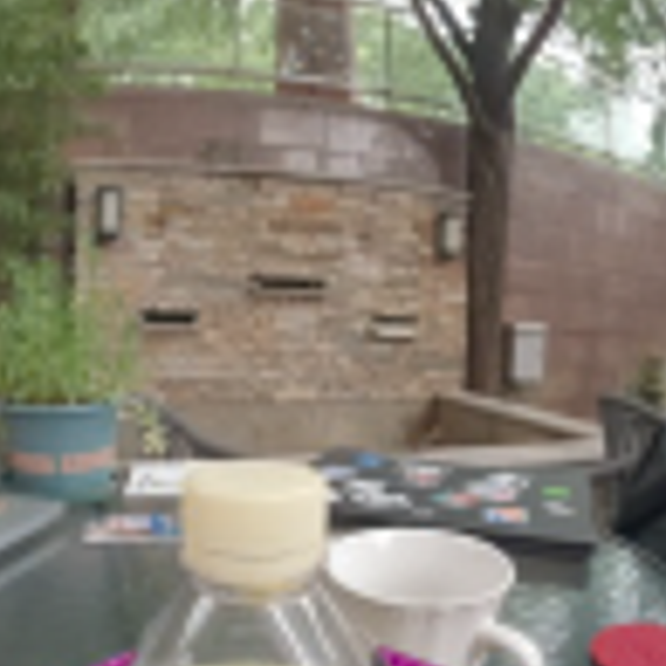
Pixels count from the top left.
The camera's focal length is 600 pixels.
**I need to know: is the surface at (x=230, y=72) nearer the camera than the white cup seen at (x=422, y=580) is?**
no

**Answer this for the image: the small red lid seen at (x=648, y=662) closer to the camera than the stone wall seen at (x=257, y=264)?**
yes

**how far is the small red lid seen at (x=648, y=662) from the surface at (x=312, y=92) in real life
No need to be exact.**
392 cm

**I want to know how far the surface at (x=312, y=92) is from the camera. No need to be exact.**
378 cm

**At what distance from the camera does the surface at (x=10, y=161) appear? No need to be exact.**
259 cm

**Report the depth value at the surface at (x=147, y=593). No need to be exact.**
40 cm

